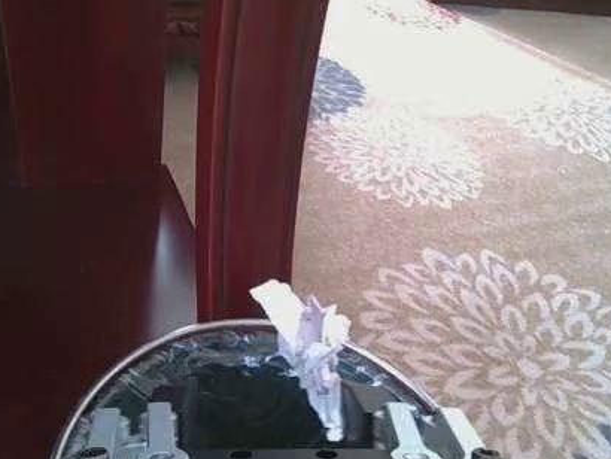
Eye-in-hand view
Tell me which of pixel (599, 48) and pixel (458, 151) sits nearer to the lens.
pixel (458, 151)

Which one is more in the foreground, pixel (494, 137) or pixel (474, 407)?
pixel (474, 407)

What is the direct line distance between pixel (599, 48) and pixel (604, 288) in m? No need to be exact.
~1.15 metres

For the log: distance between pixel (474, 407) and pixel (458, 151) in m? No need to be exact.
~0.60 metres

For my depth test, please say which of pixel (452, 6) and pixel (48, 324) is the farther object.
pixel (452, 6)

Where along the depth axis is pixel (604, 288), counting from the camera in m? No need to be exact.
~0.89 metres

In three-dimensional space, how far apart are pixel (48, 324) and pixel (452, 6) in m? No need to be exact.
~1.68 metres

